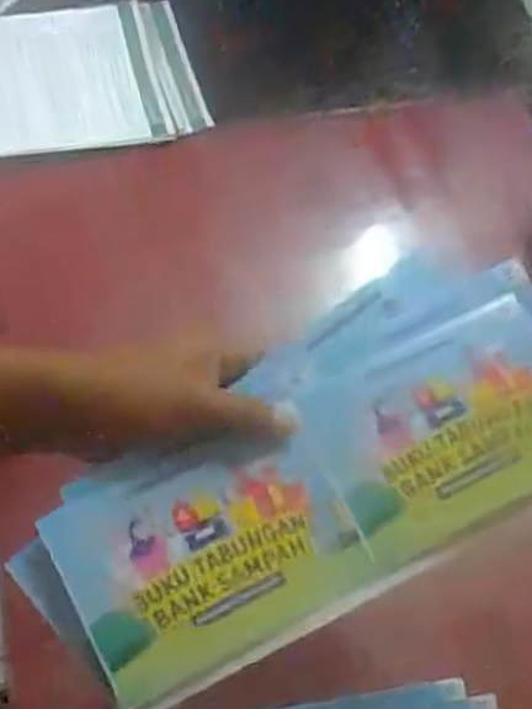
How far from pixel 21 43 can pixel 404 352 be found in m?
0.72

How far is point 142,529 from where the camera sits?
0.41 meters

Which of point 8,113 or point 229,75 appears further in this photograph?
point 229,75

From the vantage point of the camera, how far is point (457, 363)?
482 mm

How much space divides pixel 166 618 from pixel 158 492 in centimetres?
6.5

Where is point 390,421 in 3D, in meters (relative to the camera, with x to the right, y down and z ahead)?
(0.070, 0.039, 0.464)

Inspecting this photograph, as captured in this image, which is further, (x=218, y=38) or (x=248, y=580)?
(x=218, y=38)

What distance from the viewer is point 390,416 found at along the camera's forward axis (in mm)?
465

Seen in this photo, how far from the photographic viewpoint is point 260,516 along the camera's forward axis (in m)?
0.43

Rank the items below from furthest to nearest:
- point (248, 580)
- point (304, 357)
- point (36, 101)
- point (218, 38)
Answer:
point (218, 38) → point (36, 101) → point (304, 357) → point (248, 580)

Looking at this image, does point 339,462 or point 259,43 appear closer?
point 339,462

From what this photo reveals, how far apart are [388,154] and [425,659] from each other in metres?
0.52

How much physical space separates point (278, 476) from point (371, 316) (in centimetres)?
11.2

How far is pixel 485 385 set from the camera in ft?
1.57

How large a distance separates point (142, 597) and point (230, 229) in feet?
2.08

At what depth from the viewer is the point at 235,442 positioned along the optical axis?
442 millimetres

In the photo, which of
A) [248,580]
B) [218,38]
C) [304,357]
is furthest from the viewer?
[218,38]

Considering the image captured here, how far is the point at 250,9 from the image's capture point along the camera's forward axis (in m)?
1.24

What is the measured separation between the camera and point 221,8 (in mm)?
1236

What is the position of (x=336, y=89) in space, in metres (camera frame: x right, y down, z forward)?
(0.112, -0.427, 1.384)

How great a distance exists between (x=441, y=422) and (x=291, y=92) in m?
1.04

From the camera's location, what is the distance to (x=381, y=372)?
0.48 meters

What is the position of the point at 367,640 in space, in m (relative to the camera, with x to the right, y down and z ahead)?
(0.081, 0.227, 0.636)
